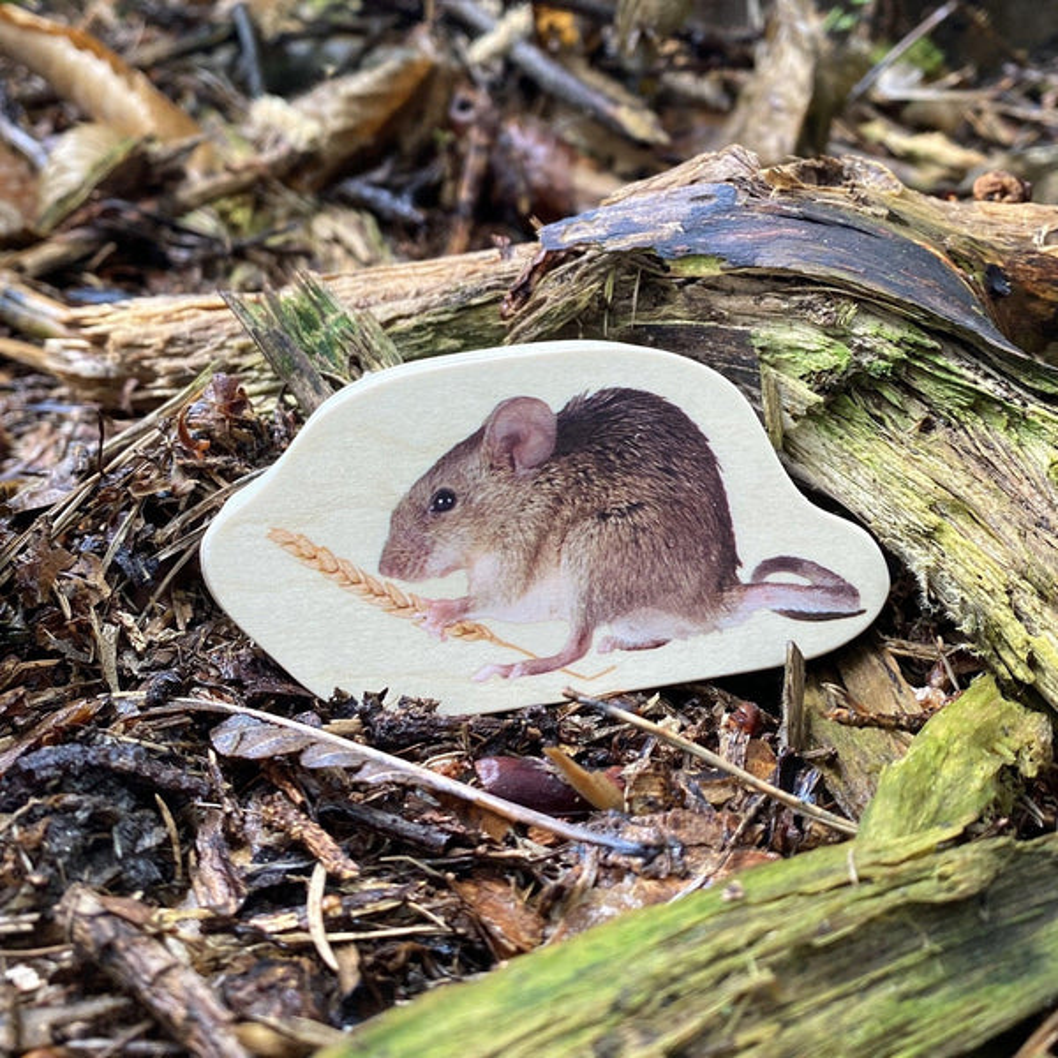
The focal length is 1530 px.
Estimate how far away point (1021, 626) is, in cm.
21.1
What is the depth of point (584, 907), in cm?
19.4
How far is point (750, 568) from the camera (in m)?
0.227
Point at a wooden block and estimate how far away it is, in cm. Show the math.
Position in the image: (536, 536)
Opposite edges: (203, 542), (864, 536)
Size in the image = sqrt((864 - 203)^2 + (542 - 536)^2) = 661 px
Physical size: about 9.6 cm
Depth = focal length * physical size / size in the image = 1530 * 9.6 / 661 = 22.2 cm
